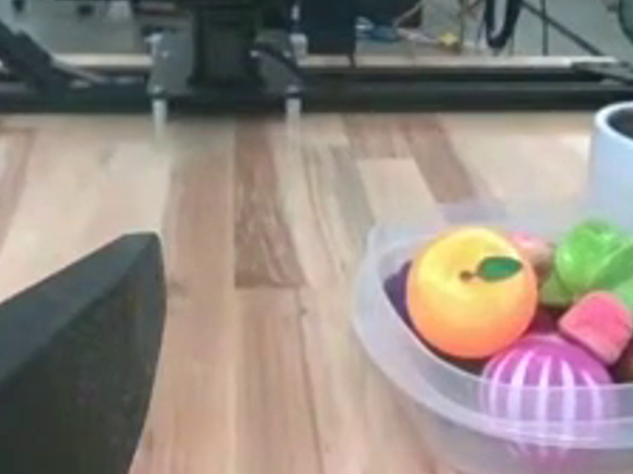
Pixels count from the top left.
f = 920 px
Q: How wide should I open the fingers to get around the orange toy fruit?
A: 5.0cm
